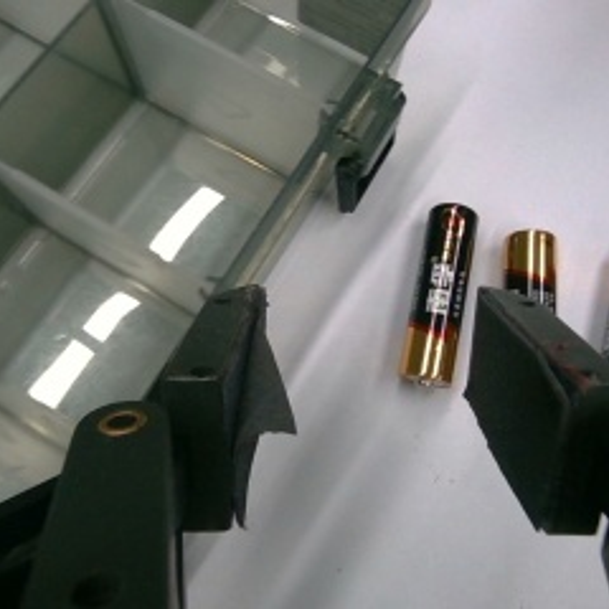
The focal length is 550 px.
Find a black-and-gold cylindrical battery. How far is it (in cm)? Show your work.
Location: (427, 359)
Edge pixels: (424, 384), (455, 204)
Size in the image = sqrt((455 - 424)**2 + (384 - 204)**2) = 183 px
Physical size ~ 5.1 cm
Depth = focal length * physical size / size in the image = 550 * 5.1 / 183 = 15.3 cm
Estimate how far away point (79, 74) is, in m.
0.140
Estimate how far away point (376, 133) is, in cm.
13.9
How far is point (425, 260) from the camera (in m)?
0.152
